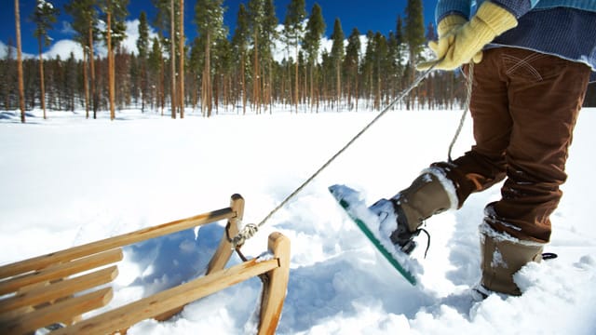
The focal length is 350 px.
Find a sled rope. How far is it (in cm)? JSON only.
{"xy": [255, 227], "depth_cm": 120.4}
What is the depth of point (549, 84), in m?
1.10
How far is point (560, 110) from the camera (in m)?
1.09
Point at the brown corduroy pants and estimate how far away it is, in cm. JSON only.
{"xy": [520, 137], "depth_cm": 116.6}
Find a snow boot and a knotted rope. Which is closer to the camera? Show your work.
Snow boot: pixel (414, 207), depth ≈ 125.7 cm
Knotted rope: pixel (466, 108), depth ≈ 144.3 cm
Depths: 125.7 < 144.3
Closer: snow boot
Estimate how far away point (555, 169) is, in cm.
112.6
